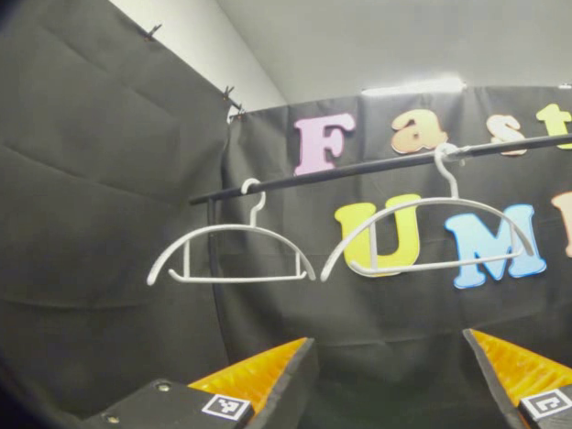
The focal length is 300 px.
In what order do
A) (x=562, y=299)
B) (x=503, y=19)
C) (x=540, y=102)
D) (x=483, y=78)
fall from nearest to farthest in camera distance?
1. (x=562, y=299)
2. (x=540, y=102)
3. (x=503, y=19)
4. (x=483, y=78)

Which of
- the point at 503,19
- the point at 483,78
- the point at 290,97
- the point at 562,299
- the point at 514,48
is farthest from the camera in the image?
the point at 290,97

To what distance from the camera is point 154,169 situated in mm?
1012

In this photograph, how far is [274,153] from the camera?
1.333m

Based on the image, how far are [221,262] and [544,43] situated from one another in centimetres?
314.1

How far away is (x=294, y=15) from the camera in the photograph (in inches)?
83.81

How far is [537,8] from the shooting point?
1104 millimetres

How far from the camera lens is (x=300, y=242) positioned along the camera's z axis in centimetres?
111.7

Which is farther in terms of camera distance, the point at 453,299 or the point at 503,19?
the point at 503,19

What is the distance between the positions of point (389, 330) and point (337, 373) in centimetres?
24.9

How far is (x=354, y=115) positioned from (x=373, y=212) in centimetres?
55.4

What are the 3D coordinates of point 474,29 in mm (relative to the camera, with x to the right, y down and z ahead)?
(1473, -1851, 1660)

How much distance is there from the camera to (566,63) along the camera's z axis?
1466 mm

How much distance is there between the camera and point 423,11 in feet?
5.594

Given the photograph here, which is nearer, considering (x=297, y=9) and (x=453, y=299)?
(x=453, y=299)

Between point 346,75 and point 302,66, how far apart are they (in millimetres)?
499

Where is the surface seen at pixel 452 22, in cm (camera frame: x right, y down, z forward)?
(125.9, -189.2, 169.0)

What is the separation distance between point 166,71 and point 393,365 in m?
1.577

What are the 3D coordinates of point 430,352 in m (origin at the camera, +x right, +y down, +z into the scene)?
(0.421, 0.526, 0.772)

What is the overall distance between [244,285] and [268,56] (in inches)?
107.43

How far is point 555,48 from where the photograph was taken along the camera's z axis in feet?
4.502

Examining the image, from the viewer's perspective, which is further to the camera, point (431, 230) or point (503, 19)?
point (503, 19)

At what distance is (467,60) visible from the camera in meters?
2.043
